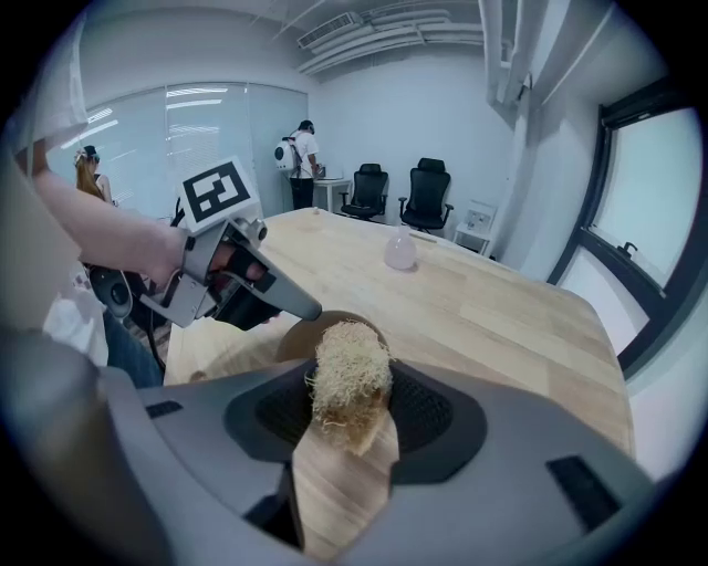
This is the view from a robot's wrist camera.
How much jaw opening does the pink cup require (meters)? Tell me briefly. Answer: The pink cup is approximately 0.067 m in width.
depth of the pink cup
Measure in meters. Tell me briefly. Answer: Seen from the camera, the pink cup lies at a depth of 0.376 m.
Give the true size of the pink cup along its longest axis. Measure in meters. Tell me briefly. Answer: Lengthwise, the pink cup comes in at around 0.097 m.
